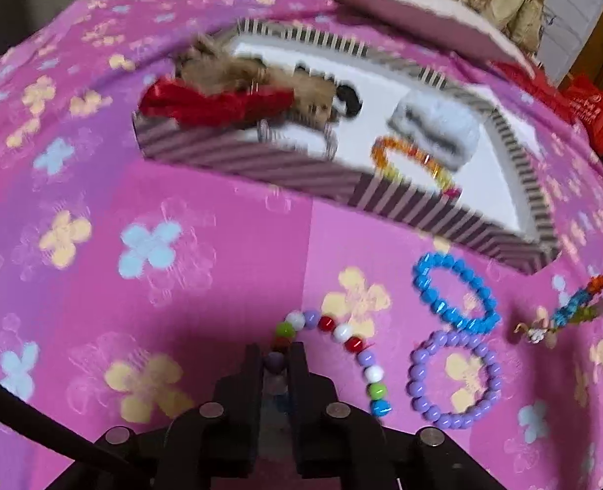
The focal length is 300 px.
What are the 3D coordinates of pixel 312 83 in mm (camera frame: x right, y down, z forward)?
(10, -122, 207)

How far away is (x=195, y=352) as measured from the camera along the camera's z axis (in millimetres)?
133

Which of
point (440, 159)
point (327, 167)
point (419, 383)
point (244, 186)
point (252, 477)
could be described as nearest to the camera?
point (252, 477)

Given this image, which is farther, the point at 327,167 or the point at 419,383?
the point at 327,167

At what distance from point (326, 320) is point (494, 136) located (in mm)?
319

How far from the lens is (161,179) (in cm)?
18.2

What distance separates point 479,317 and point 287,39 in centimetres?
33.7

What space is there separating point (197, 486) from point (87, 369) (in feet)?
0.359

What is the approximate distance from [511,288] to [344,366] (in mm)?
160

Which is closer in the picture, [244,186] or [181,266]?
[181,266]

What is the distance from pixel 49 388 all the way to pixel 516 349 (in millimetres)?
296

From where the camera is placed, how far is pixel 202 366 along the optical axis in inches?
5.14

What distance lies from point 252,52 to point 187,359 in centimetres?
32.1

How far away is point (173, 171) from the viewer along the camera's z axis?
0.187m

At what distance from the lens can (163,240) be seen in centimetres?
16.0

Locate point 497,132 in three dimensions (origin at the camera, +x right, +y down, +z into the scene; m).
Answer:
(0.239, -0.141, 0.295)

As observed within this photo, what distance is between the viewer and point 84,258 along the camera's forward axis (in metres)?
0.143

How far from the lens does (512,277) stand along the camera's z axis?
20.5 centimetres

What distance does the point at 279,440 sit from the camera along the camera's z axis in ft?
0.393

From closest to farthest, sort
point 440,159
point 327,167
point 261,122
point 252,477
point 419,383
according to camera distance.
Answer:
point 252,477 → point 419,383 → point 327,167 → point 261,122 → point 440,159

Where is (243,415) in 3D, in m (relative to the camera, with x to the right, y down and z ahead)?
(-0.016, 0.047, 0.074)

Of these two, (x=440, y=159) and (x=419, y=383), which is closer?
(x=419, y=383)

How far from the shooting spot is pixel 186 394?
12.2 centimetres
